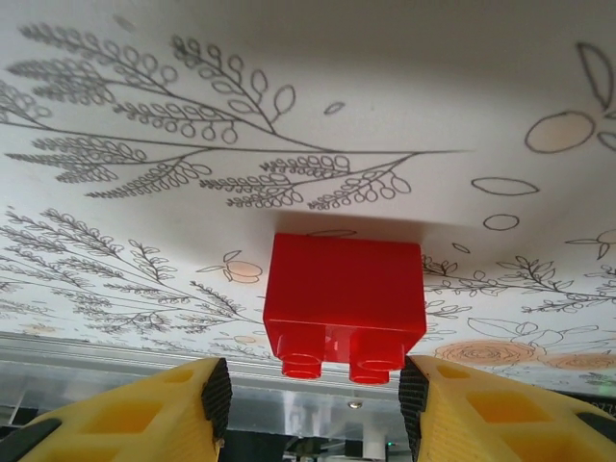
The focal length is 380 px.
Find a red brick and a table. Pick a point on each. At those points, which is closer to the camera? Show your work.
Red brick: at (345, 294), depth ≈ 7.6 cm
Table: at (289, 96), depth ≈ 5.0 cm
Depths: 5.0 < 7.6
Answer: table
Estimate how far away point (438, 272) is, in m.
0.091
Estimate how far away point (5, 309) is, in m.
0.150
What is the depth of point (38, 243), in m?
0.096
